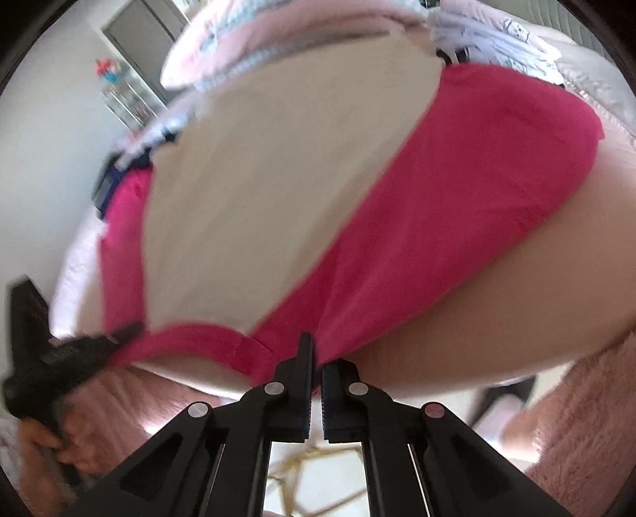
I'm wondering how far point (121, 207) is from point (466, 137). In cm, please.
51.1
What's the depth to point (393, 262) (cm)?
11.6
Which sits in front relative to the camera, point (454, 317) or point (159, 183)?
point (454, 317)
